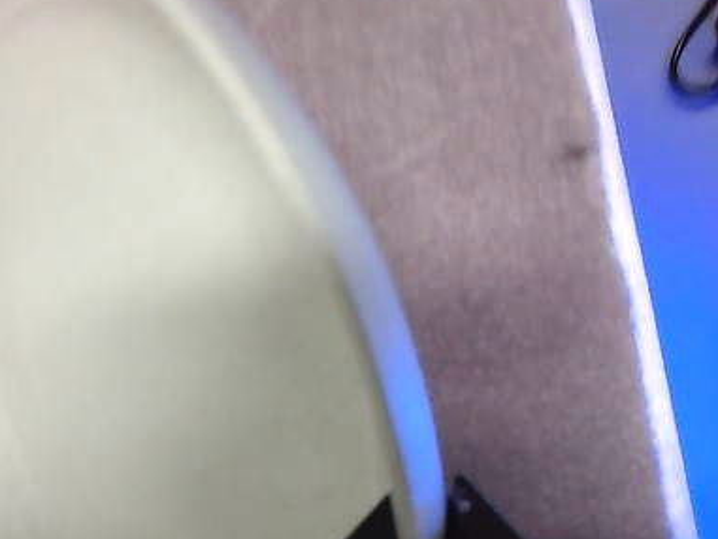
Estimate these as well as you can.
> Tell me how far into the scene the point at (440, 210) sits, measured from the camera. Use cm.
Somewhere near 25 cm.
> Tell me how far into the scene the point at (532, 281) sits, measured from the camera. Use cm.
Somewhere near 24 cm.
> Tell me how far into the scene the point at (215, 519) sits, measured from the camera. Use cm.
Somewhere near 17 cm.
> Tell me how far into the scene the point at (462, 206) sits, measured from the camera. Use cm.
Somewhere near 25 cm.
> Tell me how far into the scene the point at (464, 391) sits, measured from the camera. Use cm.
Somewhere near 24 cm.
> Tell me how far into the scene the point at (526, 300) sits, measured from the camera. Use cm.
Somewhere near 24 cm.
